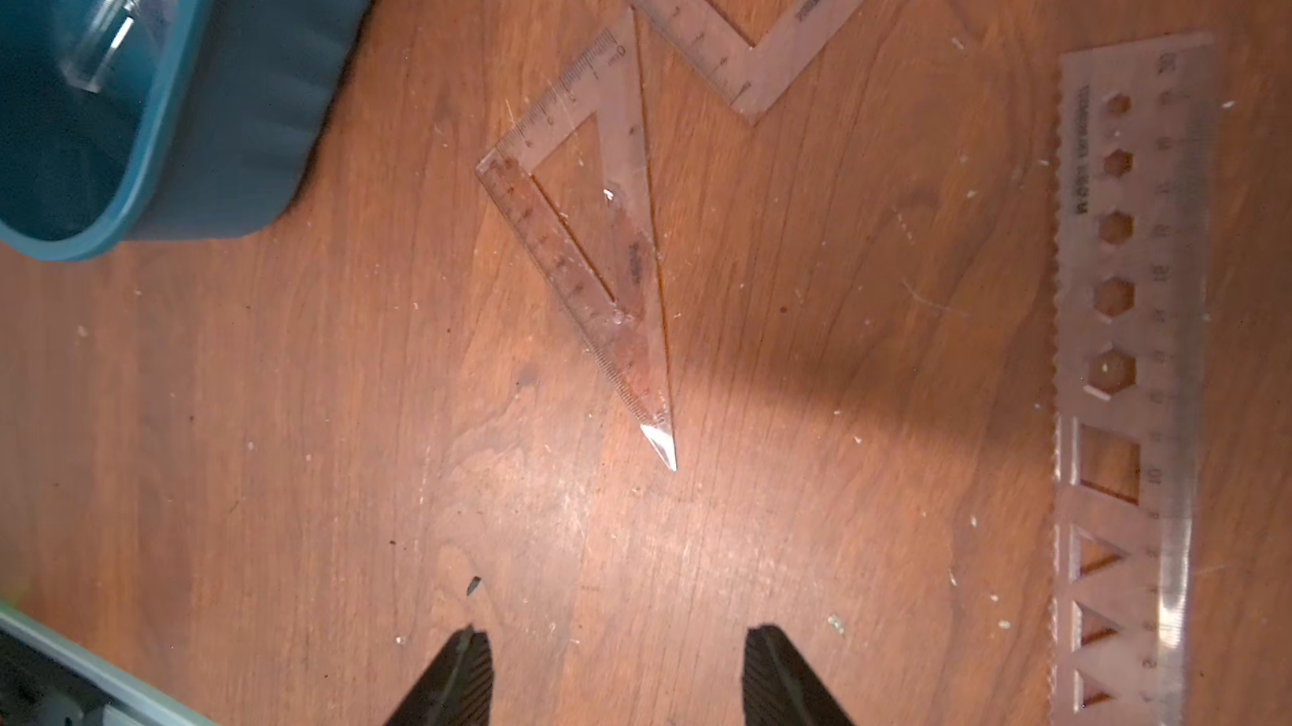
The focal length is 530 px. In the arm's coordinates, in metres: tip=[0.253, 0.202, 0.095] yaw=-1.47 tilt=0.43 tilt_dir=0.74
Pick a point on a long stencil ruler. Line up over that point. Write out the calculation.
Long stencil ruler: pixel (1124, 420)
Spot straight below the gripper: (698, 494)
Gap right in the image ≈ 0.115 m
Gap up in the image ≈ 0.033 m
Image right, in the arm's axes = (cos(yaw), sin(yaw)) = (cos(-1.47), sin(-1.47)) = (0.101, -0.995)
Image up, in the arm's axes = (-sin(yaw), cos(yaw)) = (0.995, 0.101)
Move = gap right × image right + gap up × image up = 0.115 × (0.101, -0.995) + 0.033 × (0.995, 0.101) = (0.044, -0.111) m
Target = tip + move = (0.253, 0.202) + (0.044, -0.111) = (0.297, 0.091) m
Length of the move = √(0.044² + (-0.111)²) = 0.119 m
Lined up to begin with (within 0.02 m)? 0.119 ≥ 0.02, so no
